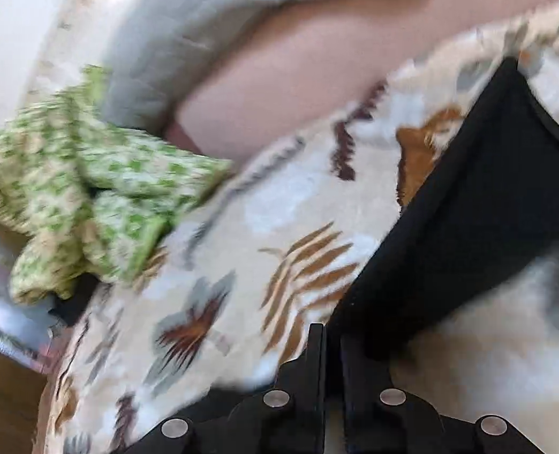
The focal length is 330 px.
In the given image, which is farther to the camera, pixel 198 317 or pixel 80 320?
pixel 80 320

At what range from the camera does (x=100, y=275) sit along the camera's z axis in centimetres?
63.0

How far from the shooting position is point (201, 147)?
54.6 cm

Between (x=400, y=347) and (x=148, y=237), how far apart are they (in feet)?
1.390

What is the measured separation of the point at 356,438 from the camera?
6.3cm

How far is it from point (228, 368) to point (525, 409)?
0.222 m

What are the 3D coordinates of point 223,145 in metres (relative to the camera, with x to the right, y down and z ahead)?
(-0.095, -0.135, 0.531)

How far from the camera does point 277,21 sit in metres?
0.395

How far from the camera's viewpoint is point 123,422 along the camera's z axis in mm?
310

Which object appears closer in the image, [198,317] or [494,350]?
[494,350]

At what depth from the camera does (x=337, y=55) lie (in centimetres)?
39.7

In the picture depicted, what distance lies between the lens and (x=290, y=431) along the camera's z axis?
6.7 centimetres

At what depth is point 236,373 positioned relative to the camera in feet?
0.810

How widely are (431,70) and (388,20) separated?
4.01 inches

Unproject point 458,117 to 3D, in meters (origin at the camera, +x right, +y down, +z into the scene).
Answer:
(0.147, -0.096, 0.238)

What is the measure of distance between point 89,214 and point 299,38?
17.35 inches

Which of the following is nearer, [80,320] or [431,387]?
[431,387]

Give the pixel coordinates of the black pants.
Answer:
(482, 200)
